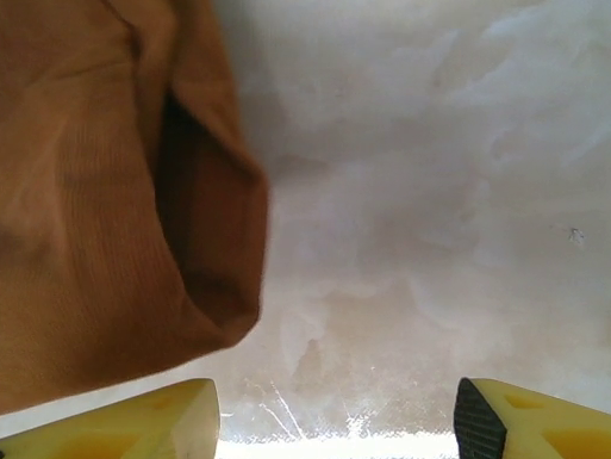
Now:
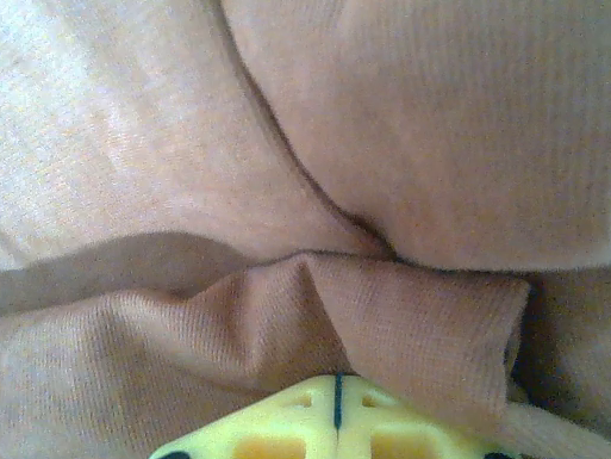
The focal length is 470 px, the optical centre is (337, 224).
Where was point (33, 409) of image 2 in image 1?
out of view
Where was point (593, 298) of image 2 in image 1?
[210, 189]
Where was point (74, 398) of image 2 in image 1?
out of view
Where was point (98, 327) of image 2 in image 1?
out of view
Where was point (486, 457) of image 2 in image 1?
on the gripper
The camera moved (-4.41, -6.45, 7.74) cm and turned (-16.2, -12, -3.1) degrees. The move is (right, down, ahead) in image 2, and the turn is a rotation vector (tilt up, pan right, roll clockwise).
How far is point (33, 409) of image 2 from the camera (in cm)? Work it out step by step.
Match in image 1: out of view, so can't triangulate
Estimated depth ≈ 9.6 cm
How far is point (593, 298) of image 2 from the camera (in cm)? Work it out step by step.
Match in image 1: (210, 189)
Lens distortion: small
Corrected for the turn = (210, 189) rotated by (16.2, 12, 3.1) degrees = (313, 47)
Disparity in x = 313 - 593 = -280 px
Pixels from centre = 313 - 337 = -24 px
Depth = (focal length * move right - pixels from centre * move ahead) / disparity = (470 * (-4.41) - (-24) * 7.74) / (-280) = (-2072.7 - (-185.76)) / (-280) = -1886.94 / (-280) = 6.7 cm
